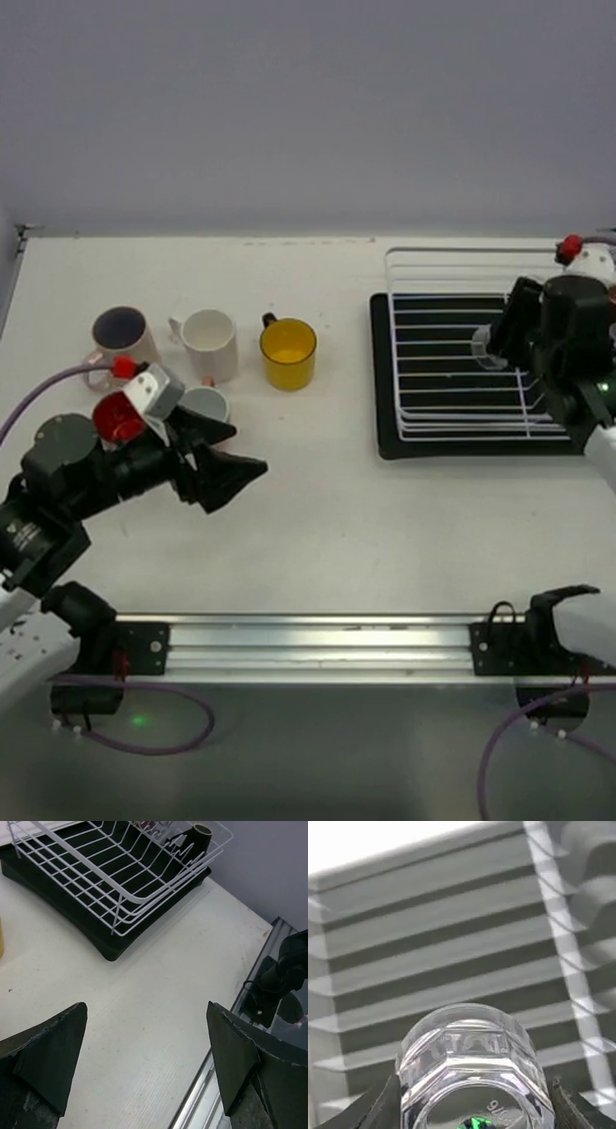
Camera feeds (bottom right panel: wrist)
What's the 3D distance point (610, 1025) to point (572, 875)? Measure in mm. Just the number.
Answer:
116
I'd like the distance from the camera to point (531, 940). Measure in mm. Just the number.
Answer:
337
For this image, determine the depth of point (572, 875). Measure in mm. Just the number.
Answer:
344
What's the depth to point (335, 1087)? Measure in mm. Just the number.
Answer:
345
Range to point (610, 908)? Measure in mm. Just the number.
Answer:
331
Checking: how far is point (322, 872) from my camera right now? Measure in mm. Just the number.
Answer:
454
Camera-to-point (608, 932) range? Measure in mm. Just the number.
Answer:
326
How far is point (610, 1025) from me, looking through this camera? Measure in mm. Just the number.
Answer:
308
